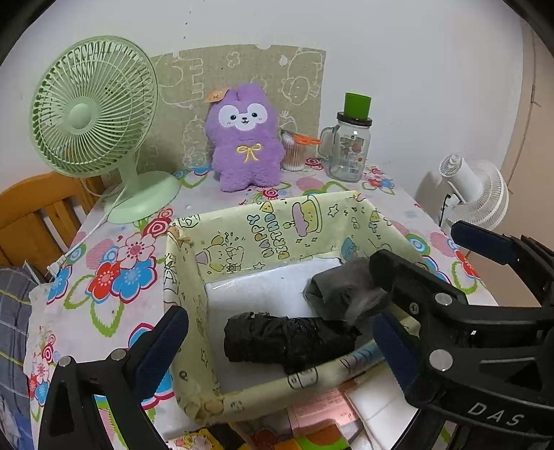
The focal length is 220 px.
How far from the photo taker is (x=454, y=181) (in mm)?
505

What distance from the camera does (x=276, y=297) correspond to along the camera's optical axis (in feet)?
0.748

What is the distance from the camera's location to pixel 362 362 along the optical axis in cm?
9.4

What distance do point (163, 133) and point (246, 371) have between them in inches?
19.17

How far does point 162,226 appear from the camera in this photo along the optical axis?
33.0 cm

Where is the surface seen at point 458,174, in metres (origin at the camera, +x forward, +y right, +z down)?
(0.476, 0.526, -0.163)

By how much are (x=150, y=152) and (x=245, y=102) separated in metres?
0.252

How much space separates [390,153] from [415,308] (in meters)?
0.649

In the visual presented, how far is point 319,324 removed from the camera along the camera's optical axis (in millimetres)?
175

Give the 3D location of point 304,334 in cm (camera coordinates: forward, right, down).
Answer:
(16.8, 2.3, 9.0)

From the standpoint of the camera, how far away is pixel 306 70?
1.344ft

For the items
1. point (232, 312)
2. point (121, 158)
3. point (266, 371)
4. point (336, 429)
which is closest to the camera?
point (336, 429)

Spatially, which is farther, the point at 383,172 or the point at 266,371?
the point at 383,172

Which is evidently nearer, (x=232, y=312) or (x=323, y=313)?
(x=323, y=313)

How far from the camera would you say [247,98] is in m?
0.387

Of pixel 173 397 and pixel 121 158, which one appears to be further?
pixel 121 158

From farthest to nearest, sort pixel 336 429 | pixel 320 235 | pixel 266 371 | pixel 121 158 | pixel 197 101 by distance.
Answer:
pixel 197 101 > pixel 121 158 > pixel 320 235 > pixel 266 371 > pixel 336 429

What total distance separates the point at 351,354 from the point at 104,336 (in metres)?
0.259

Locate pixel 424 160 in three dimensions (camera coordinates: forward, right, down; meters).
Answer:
(0.627, 0.507, -0.237)

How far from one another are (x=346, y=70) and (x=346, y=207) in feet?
1.345

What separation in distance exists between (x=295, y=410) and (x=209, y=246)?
0.556 feet

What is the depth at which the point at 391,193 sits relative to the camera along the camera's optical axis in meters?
0.430

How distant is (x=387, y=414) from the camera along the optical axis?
0.107 meters
